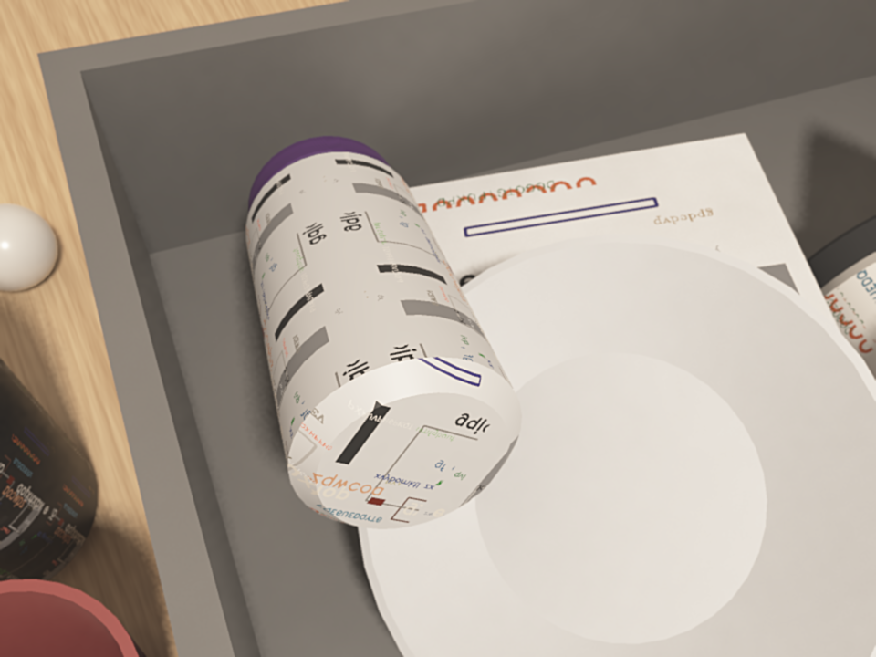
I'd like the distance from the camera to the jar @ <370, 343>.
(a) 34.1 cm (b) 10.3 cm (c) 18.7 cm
(c) 18.7 cm
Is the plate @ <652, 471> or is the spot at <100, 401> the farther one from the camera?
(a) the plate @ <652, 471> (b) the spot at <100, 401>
(b) the spot at <100, 401>
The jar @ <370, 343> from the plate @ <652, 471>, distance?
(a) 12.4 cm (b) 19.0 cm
(a) 12.4 cm
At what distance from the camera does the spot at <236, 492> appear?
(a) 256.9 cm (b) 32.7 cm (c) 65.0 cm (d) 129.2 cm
(b) 32.7 cm
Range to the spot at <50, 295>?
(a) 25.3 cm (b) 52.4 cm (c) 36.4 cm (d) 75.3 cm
(c) 36.4 cm
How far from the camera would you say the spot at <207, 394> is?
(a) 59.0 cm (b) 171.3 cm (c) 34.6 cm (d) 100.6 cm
(c) 34.6 cm
